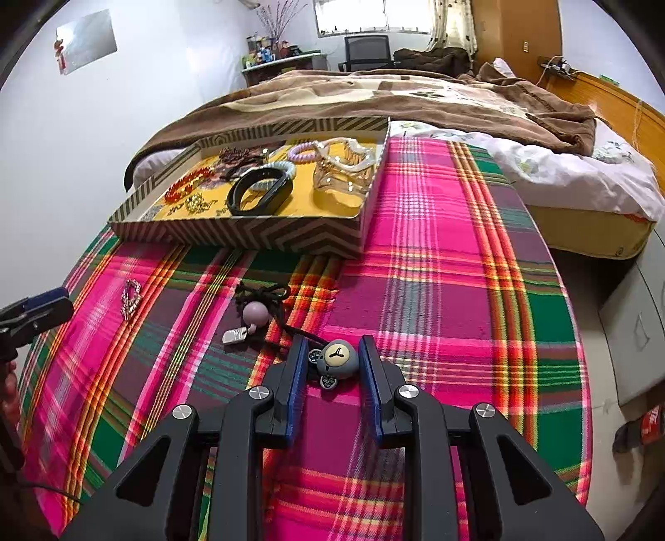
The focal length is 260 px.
Input: The point at (459, 207) closer than 10 cm to the lens? True or false?
Output: False
Input: Find the depth of the point at (286, 194).
Output: ~22 cm
Input: Which is nearer to us in this shot, the point at (336, 480) or the point at (171, 452)?
Output: The point at (171, 452)
Input: What's the as-the-crow-flies distance from the point at (144, 256) to the point at (171, 452)?
Output: ~24 cm
